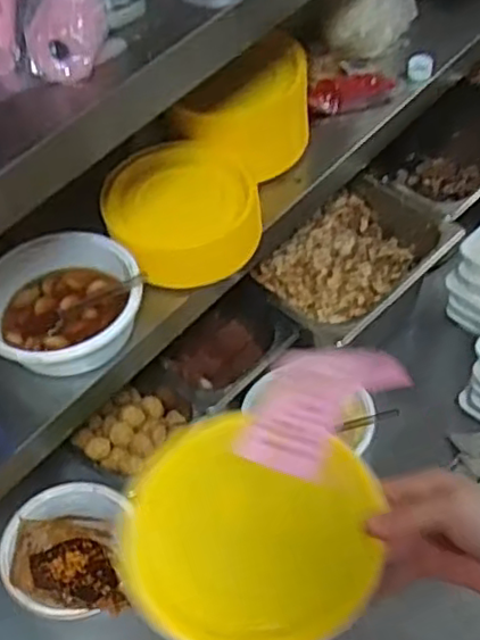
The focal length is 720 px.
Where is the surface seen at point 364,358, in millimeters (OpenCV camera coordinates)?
(89, 31, 517)

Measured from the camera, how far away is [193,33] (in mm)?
693

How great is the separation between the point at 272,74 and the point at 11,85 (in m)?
0.36

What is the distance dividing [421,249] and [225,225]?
34.4 cm

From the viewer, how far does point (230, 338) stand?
1.02 meters

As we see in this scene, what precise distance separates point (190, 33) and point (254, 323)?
0.42 meters

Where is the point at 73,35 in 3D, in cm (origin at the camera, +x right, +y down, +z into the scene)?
(-12.4, -20.3, 62.1)

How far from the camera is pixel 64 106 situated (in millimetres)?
641

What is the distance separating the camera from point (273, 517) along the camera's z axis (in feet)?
1.48

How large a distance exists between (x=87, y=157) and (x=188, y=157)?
0.26 meters

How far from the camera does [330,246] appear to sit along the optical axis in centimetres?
107.9

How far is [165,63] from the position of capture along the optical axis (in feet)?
2.24

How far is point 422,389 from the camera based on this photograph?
45.78 inches

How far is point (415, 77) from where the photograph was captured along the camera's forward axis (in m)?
1.07

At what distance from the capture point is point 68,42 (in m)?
0.62

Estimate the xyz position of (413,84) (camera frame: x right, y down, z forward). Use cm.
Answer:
(23.1, -29.3, 104.5)
